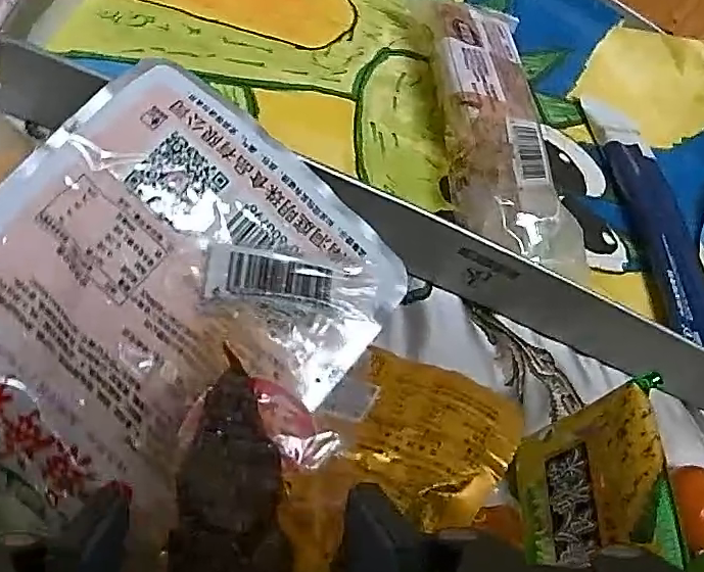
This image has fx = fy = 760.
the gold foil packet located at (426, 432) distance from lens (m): 0.192
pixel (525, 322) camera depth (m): 0.282
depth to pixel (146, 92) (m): 0.193
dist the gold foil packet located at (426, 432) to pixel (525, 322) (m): 0.104
